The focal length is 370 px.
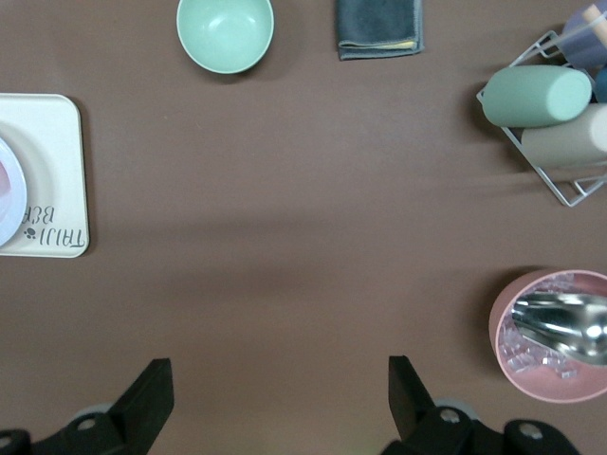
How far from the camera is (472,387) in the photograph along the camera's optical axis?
0.62 metres

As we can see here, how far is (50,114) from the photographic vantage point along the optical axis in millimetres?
585

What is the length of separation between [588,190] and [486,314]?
0.25 m

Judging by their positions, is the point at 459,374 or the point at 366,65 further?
the point at 459,374

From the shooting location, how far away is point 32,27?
56.8 cm

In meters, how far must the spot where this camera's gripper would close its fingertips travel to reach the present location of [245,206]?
0.45

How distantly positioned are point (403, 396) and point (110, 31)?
660mm

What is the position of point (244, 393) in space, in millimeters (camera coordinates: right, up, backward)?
(-110, -293, -650)

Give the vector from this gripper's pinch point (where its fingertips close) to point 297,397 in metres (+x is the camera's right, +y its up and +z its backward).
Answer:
(-0.004, -0.238, -0.481)

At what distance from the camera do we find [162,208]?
0.60 metres

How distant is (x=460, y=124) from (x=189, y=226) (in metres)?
0.46

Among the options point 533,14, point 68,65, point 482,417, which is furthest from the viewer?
point 482,417

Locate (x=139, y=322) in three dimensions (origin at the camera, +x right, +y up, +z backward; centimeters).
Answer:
(-29.0, -16.4, -63.8)

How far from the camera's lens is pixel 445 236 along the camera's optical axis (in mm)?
585

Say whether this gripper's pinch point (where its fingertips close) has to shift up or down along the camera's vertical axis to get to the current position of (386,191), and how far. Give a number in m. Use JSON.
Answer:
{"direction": "up", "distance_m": 0.120}

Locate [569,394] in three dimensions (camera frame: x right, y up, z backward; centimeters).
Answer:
(39.3, -24.7, -54.2)

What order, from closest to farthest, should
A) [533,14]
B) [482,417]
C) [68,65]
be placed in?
[533,14] → [68,65] → [482,417]

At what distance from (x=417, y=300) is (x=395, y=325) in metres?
0.06

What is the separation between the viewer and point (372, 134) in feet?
1.85

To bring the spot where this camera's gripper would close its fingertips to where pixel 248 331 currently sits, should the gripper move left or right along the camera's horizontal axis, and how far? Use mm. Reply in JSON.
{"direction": "left", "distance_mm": 87}

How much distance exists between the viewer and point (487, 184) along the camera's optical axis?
0.57m

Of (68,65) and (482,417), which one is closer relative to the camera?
(68,65)

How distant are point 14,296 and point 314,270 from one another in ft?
1.75

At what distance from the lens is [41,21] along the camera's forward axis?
56.6 cm

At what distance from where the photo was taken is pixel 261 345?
2.075 ft

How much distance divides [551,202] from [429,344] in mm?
298

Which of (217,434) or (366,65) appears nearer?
(366,65)
